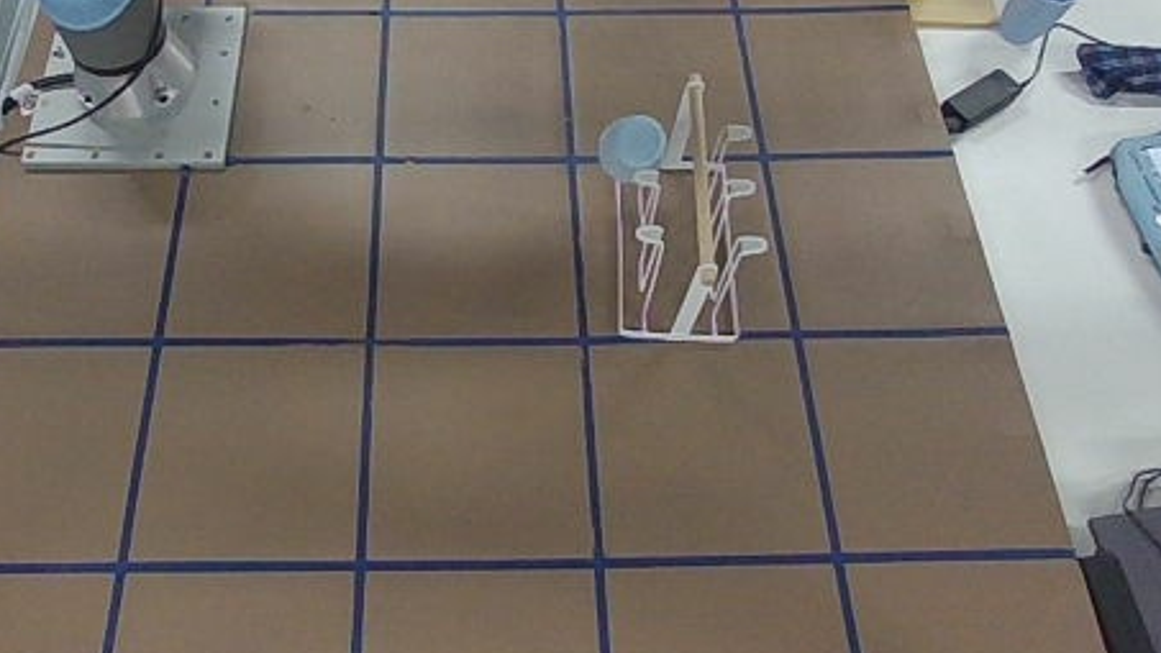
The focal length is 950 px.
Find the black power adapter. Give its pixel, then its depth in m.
(977, 101), 1.285 m
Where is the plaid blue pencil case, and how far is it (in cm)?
(1139, 70), 129.2 cm
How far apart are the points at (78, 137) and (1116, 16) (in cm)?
146.1
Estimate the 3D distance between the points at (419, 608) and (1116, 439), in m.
0.812
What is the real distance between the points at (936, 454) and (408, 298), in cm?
58.8
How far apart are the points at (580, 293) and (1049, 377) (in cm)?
56.7
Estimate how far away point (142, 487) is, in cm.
98.1
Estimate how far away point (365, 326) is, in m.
1.069
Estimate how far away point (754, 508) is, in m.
0.968
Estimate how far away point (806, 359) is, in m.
1.048
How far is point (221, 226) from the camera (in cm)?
113.6
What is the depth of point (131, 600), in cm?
92.9
